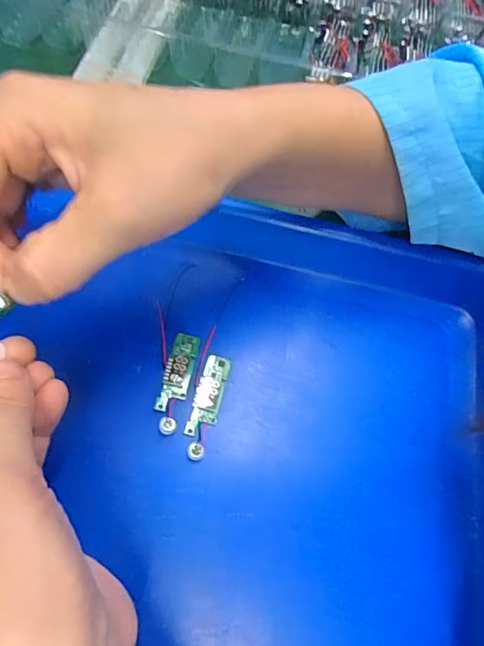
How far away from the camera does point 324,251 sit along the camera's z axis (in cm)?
26.8

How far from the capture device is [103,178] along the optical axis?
146 millimetres

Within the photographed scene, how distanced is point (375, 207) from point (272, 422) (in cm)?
13.4

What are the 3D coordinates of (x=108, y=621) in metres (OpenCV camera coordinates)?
(-0.036, 0.080, 0.126)

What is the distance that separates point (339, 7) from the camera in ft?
1.22

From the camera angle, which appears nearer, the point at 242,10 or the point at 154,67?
the point at 154,67

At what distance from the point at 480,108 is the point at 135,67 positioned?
0.803 feet

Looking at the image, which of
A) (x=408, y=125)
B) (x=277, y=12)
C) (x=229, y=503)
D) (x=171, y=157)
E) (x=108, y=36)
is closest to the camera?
(x=171, y=157)

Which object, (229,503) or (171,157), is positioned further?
(229,503)

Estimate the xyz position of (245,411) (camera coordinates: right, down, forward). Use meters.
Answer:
(0.002, 0.052, 0.278)

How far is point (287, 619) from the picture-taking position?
221 mm

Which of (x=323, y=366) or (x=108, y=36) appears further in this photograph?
(x=108, y=36)

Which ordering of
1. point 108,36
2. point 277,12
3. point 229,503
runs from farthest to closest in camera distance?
point 277,12
point 108,36
point 229,503

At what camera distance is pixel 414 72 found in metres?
0.23

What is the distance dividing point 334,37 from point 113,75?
0.547 ft

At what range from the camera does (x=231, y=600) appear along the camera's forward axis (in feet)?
0.74

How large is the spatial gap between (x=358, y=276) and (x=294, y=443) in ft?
0.34

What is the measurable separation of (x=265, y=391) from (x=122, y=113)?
0.18 meters

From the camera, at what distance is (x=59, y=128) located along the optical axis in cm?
14.9

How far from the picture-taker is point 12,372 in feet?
0.53

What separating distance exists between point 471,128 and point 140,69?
0.797 feet

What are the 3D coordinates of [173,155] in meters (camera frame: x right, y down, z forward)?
(-0.022, -0.053, 0.150)

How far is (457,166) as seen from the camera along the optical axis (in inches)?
8.39
